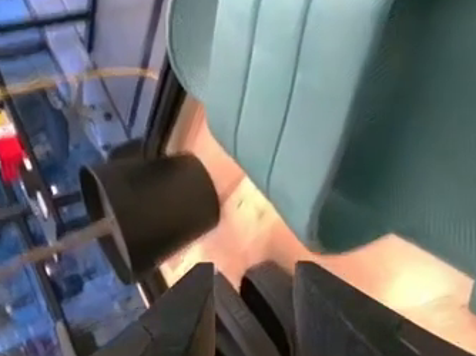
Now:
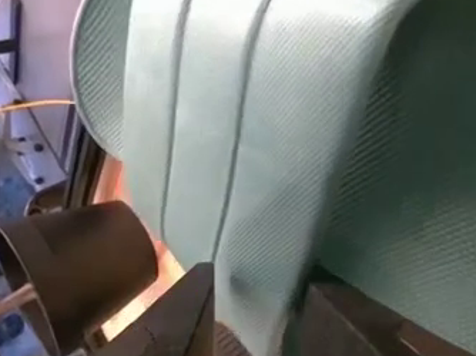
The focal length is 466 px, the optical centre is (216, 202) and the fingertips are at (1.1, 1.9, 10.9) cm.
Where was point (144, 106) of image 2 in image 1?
[228, 47]
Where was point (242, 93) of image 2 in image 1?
[300, 36]
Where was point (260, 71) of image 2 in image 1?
[313, 20]
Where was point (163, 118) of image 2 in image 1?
[242, 58]
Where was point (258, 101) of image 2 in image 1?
[310, 43]
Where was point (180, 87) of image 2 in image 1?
[256, 32]
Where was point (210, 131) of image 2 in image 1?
[275, 67]
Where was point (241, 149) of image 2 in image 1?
[297, 81]
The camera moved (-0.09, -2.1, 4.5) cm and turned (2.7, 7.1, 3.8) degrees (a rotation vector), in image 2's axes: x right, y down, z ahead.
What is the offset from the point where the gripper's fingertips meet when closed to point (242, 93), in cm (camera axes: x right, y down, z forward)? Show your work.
Match in image 1: (300, 36)
Lens distortion: small
Corrected for the turn = (300, 36) rotated by (-2.7, -7.1, -3.8) degrees = (230, 59)
Parallax in y = 59 - 93 = -34 px
Pixels from centre = 59 - 202 = -143 px
Depth = (focal length * move down - pixels from centre * move ahead) / parallax = (466 * (-2.1) - (-143) * 4.5) / (-34) = (-978.6 - (-643.5)) / (-34) = -335.1 / (-34) = 9.9 cm
Right of the camera = (x - centre x) * depth / focal length = (242 - 216) * 9.9 / 466 = 0.6 cm
Down from the camera = (y - centre y) * depth / focal length = (93 - 202) * 9.9 / 466 = -2.3 cm
Offset = (right, down, depth) - fingertips = (0.6, -2.3, 9.9) - (1.1, 1.9, 10.9) = (-0.5, -4.2, -1.0) cm
Would the fingertips close on that exact spot? no
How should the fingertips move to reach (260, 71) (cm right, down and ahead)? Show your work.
Match in image 1: (313, 20)
Lens distortion: small, but the parallax is too slight for a reliable depth
Depth by eye: about 9.0 cm
Right of the camera = (x - centre x) * depth / focal length = (260 - 216) * 9.0 / 466 = 0.8 cm
Down from the camera = (y - centre y) * depth / focal length = (71 - 202) * 9.0 / 466 = -2.5 cm
Offset = (right, down, depth) - fingertips = (0.8, -2.5, 9.0) - (1.1, 1.9, 10.9) = (-0.3, -4.4, -1.9) cm
Would the fingertips close on that exact spot? no
